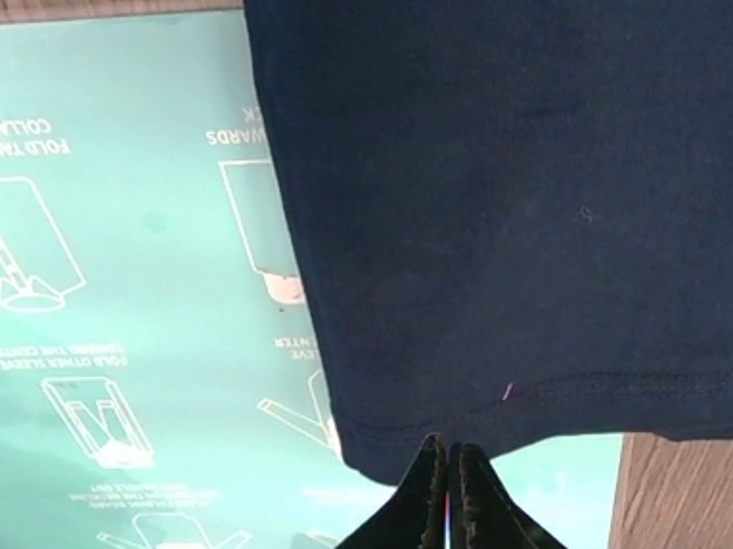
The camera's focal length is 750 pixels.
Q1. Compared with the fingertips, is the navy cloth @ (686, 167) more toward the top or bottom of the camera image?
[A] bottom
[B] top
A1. B

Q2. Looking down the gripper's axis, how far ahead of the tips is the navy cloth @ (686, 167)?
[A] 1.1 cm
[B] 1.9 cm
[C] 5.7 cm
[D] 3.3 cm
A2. C

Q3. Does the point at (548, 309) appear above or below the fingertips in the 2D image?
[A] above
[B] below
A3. A

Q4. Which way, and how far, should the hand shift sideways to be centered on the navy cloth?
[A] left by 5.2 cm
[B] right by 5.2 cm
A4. B

